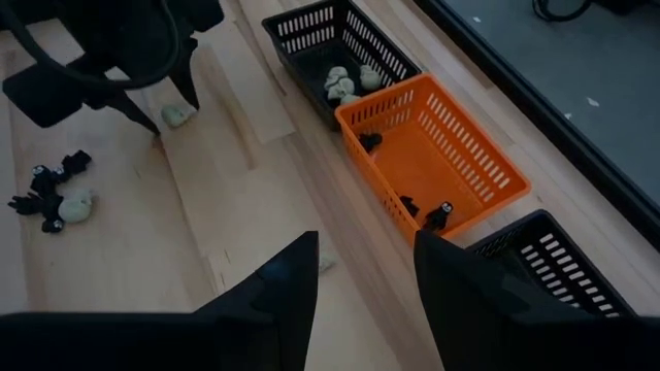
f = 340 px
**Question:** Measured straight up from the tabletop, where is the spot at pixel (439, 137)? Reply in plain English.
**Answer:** Its height is 15 mm.

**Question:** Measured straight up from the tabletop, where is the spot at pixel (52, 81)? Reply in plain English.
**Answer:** It's 103 mm up.

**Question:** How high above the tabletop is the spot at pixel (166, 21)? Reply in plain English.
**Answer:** Its height is 130 mm.

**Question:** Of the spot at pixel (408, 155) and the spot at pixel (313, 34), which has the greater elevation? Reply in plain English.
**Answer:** The spot at pixel (313, 34) is higher.

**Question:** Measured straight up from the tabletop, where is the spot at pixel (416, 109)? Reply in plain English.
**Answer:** It's 20 mm up.

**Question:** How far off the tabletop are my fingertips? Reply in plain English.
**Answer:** The drop is 195 mm.

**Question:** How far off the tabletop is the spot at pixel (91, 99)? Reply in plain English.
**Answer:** Its height is 81 mm.

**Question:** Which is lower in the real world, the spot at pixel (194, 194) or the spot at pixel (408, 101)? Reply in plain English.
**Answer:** It's the spot at pixel (194, 194).

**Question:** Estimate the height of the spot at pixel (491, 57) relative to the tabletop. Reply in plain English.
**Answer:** It's 18 mm up.

